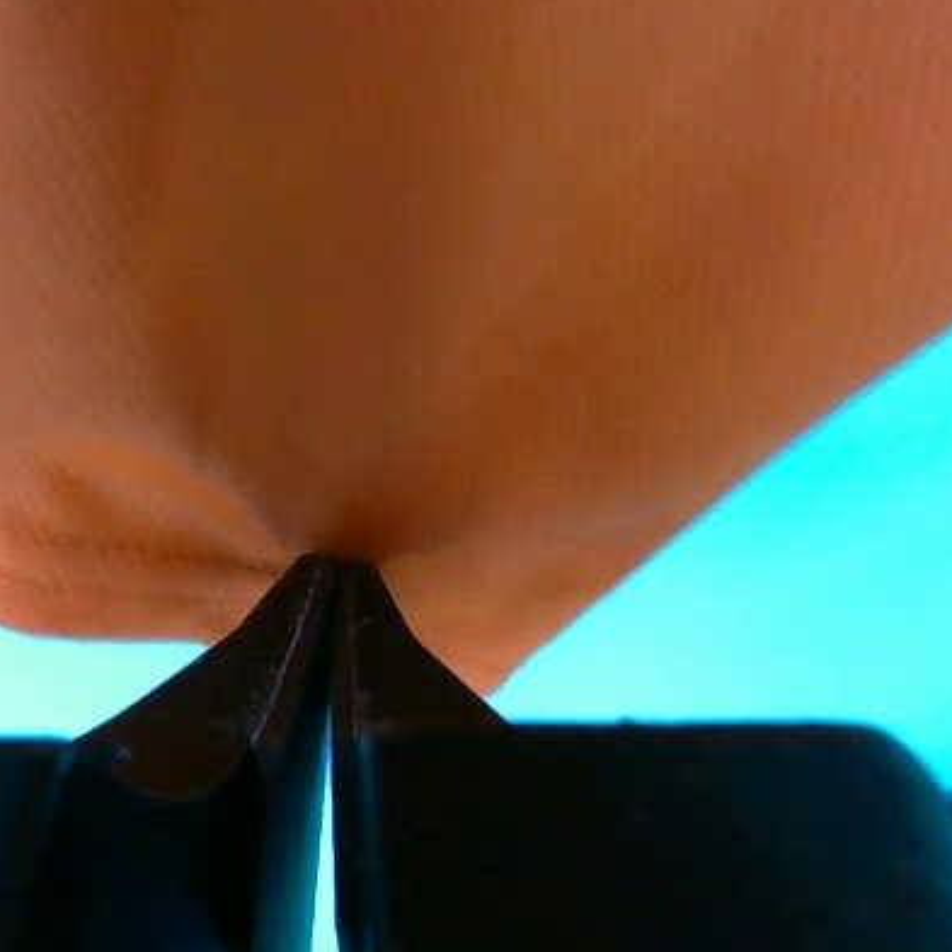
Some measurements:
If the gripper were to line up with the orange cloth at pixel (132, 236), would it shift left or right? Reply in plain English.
In this image, the orange cloth at pixel (132, 236) sits on the gripper's left.
